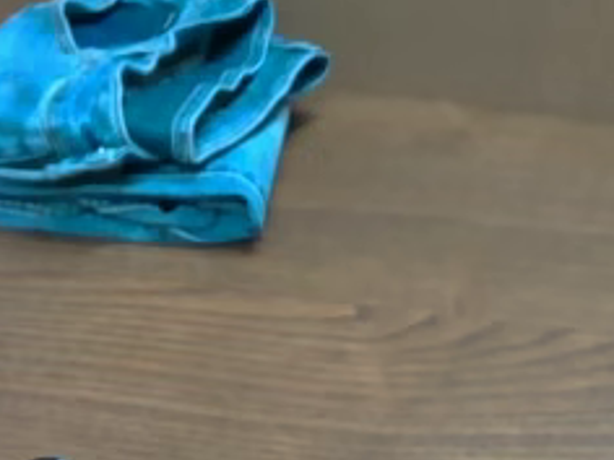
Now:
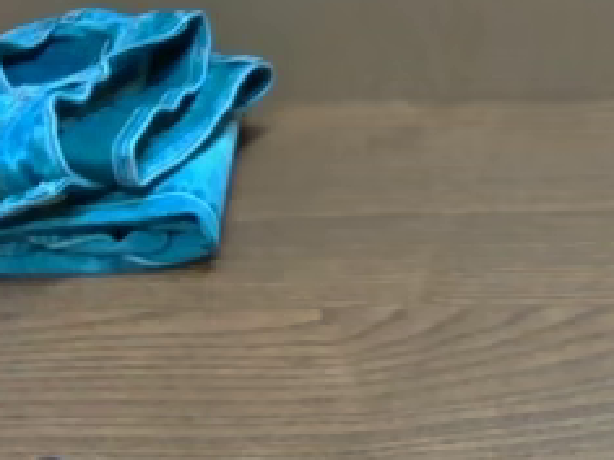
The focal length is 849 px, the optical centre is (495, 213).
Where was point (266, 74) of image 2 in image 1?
[323, 63]
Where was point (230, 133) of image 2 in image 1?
[282, 118]
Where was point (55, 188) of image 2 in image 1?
[114, 156]
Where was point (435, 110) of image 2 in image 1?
[483, 117]
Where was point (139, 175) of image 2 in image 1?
[195, 152]
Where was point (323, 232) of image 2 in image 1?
[365, 228]
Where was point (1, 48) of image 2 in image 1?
[70, 8]
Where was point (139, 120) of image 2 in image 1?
[200, 98]
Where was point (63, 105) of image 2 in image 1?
[129, 74]
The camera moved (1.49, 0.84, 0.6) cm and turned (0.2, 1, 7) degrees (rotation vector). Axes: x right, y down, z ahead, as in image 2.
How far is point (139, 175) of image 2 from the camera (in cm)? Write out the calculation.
Match in image 1: (195, 152)
Lens distortion: small
Corrected for the turn = (195, 152) rotated by (-0.2, -1, -7) degrees = (173, 193)
Parallax in x = 173 - 139 = 34 px
Pixels from centre = 173 - 495 = -322 px
Depth = (focal length · move right - pixels from centre · move ahead) / parallax = (849 · 1.49 - (-322) · 0.6) / 34 = (1265.01 - (-193.2)) / 34 = 1458.21 / 34 = 42.9 cm
